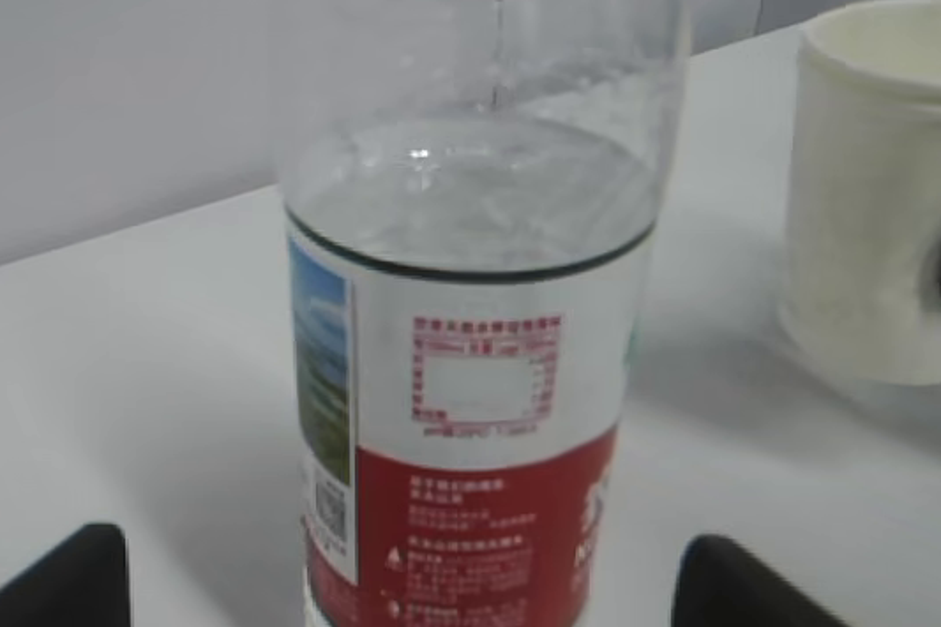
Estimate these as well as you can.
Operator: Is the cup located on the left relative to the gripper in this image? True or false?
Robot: False.
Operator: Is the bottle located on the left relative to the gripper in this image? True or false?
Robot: False.
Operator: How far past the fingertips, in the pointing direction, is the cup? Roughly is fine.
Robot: About 118 mm.
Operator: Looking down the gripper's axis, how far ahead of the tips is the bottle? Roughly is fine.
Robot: About 16 mm.
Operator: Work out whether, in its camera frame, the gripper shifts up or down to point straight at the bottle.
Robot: Up.
